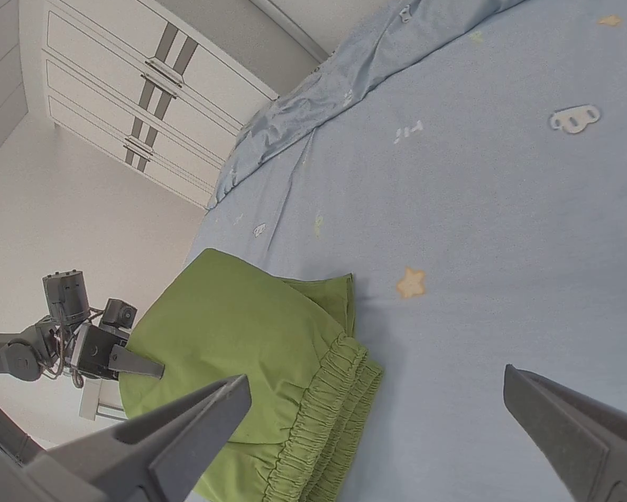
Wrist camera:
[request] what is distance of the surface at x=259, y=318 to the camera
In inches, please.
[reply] 10.1 inches
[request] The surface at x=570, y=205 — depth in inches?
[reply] 6.2 inches
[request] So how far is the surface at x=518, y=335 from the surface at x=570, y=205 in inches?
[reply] 4.5 inches
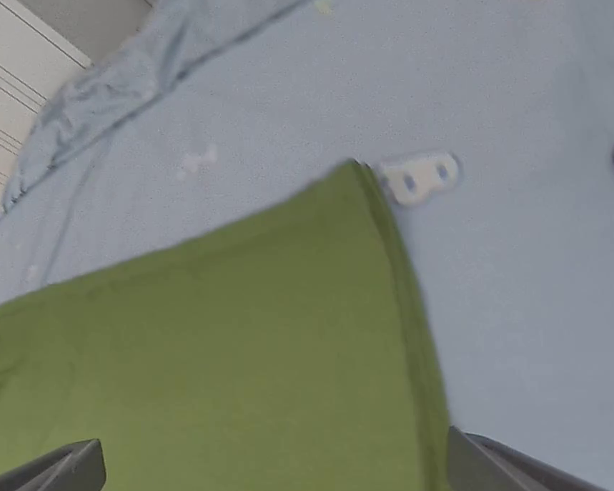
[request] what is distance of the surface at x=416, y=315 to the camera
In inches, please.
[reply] 6.9 inches
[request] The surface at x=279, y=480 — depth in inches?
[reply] 5.9 inches
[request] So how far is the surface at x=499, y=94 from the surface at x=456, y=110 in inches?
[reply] 1.1 inches
